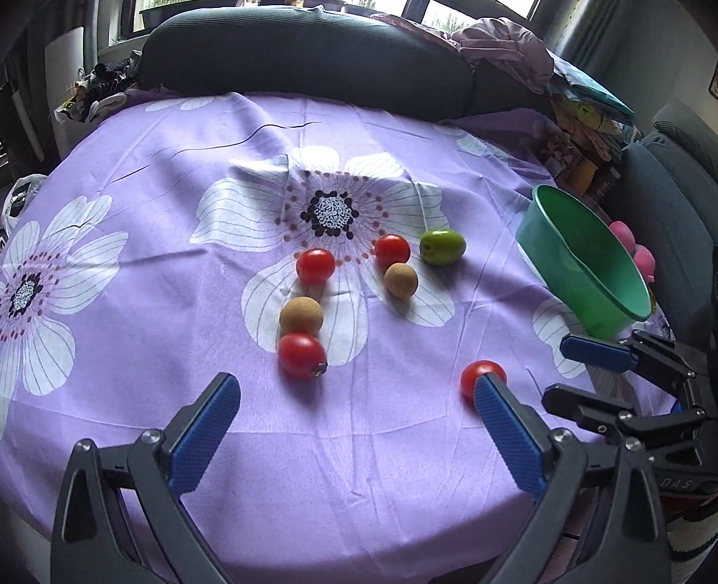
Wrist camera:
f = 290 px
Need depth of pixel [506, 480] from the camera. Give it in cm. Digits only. 12.2
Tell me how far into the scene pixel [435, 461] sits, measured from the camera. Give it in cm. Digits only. 13.3
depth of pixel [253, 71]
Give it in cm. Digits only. 40.7
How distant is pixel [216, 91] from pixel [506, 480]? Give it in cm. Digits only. 68.6
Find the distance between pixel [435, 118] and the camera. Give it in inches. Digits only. 21.3
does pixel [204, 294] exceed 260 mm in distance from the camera No.
